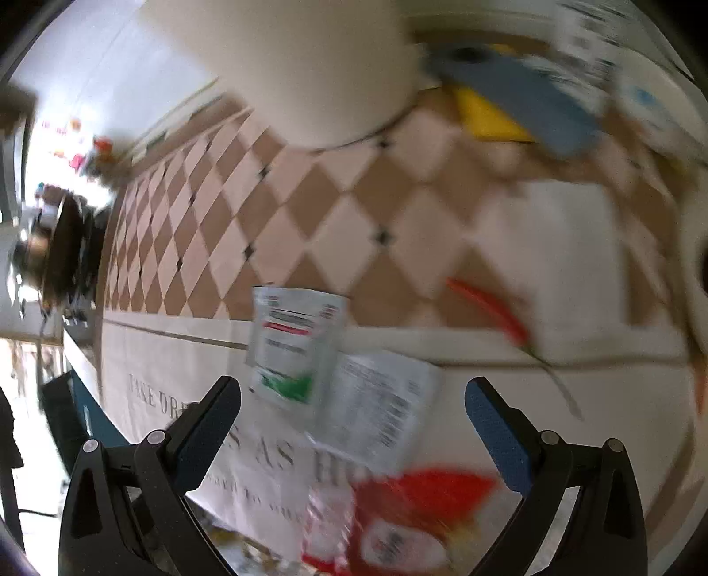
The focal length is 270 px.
- What's the depth to pixel 260,395? Answer in cm. Just the number.
= 20.8
- Say which is nearer to the lens: pixel 194,245 or pixel 325,484.
= pixel 325,484
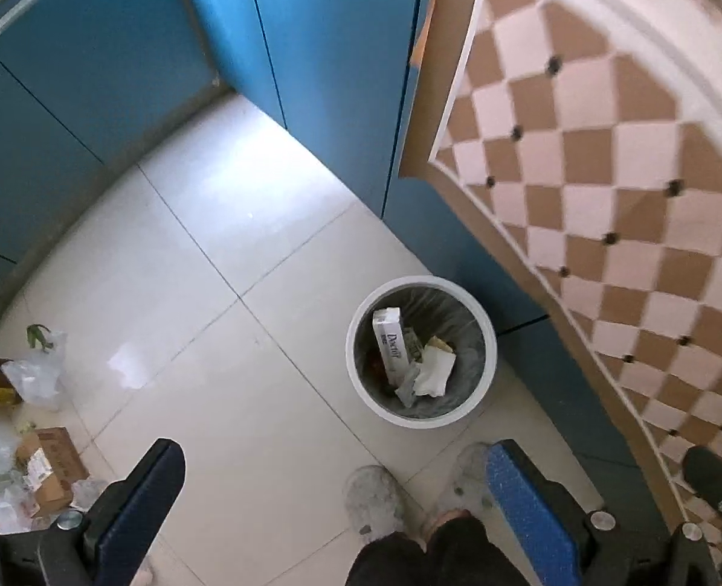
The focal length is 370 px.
- What's the depth to pixel 53,425? Answer in cm. Just the number.
= 71.4
- Say which is nearer to the lens: pixel 307,466 or pixel 338,52.
= pixel 338,52
